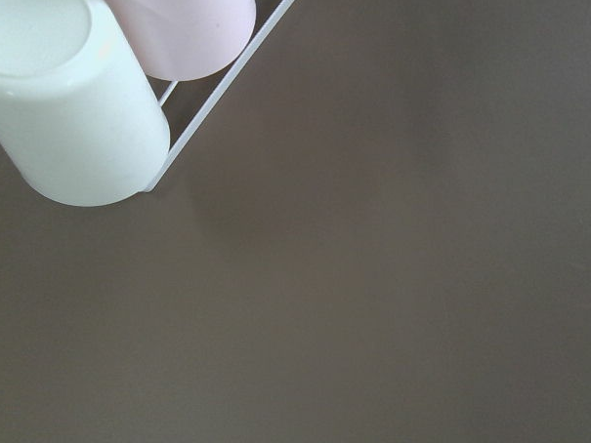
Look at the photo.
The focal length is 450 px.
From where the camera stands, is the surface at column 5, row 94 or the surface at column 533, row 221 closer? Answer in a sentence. Between the surface at column 5, row 94 and the surface at column 533, row 221, the one more in the foreground is the surface at column 5, row 94.
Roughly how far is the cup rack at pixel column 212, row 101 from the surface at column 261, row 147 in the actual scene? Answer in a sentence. The real-world distance between the cup rack at pixel column 212, row 101 and the surface at column 261, row 147 is approximately 46 millimeters.
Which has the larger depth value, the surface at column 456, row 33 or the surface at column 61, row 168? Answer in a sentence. In terms of distance to the camera, between the surface at column 456, row 33 and the surface at column 61, row 168 the larger belongs to the surface at column 456, row 33.
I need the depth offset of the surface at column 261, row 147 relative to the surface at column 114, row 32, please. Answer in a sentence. The surface at column 261, row 147 is farther from the camera than the surface at column 114, row 32 by 134 millimeters.
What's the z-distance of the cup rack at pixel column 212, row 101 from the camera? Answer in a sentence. From the lens, the cup rack at pixel column 212, row 101 is about 314 millimeters away.
